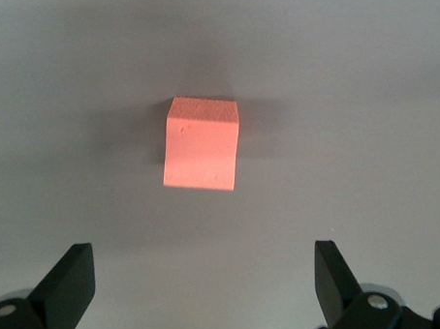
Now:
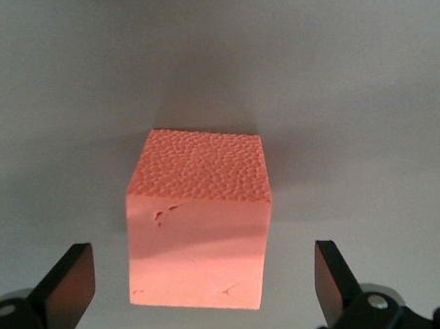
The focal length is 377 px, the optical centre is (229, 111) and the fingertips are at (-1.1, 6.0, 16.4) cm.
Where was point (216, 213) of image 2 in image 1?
[211, 129]
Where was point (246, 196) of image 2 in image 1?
[227, 122]
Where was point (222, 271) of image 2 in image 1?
[213, 164]
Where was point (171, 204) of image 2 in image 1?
[188, 124]
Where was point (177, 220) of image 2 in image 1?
[191, 133]
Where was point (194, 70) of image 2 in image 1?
[200, 64]
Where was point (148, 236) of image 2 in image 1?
[176, 142]
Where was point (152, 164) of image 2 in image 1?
[178, 109]
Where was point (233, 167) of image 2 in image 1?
[220, 112]
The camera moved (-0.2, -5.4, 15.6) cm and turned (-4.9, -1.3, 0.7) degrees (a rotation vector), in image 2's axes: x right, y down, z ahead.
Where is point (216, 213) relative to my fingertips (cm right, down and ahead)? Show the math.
Same point in image 1: (211, 129)
Lens distortion: small
With the camera's turn undone = (211, 129) rotated by (4.9, 1.3, -0.7) degrees = (220, 97)
Shift in y = 97 − 213 = -116 px
Pixels from centre = 97 − 111 = -14 px
Depth = (focal length × move down − pixels from centre × move ahead) ÷ shift = (377 × (-5.4) − (-14) × 15.6) ÷ (-116) = (-2035.8 − (-218.4)) ÷ (-116) = -1817.4 ÷ (-116) = 15.7 cm
Right of the camera = (x − centre x) × depth ÷ focal length = (216 − 229) × 15.7 ÷ 377 = -0.5 cm
Down from the camera = (y − centre y) × depth ÷ focal length = (213 − 111) × 15.7 ÷ 377 = 4.2 cm
Offset = (right, down, depth) − fingertips = (-0.5, 4.2, 15.7) − (-1.1, 6.0, 16.4) = (0.6, -1.8, -0.7) cm
Would closing now pinch that exact spot? maybe
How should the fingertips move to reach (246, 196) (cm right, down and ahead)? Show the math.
Same point in image 1: (227, 122)
Lens distortion: small
With the camera's turn undone = (227, 122) rotated by (4.9, 1.3, -0.7) degrees = (235, 90)
Shift in y = 90 − 196 = -106 px
Pixels from centre = 90 − 111 = -21 px
Depth = (focal length × move down − pixels from centre × move ahead) ÷ shift = (377 × (-5.4) − (-21) × 15.6) ÷ (-106) = (-2035.8 − (-327.6)) ÷ (-106) = -1708.2 ÷ (-106) = 16.1 cm
Right of the camera = (x − centre x) × depth ÷ focal length = (246 − 229) × 16.1 ÷ 377 = 0.7 cm
Down from the camera = (y − centre y) × depth ÷ focal length = (196 − 111) × 16.1 ÷ 377 = 3.6 cm
Offset = (right, down, depth) − fingertips = (0.7, 3.6, 16.1) − (-1.1, 6.0, 16.4) = (1.8, -2.4, -0.3) cm
Would closing now pinch that exact spot? no
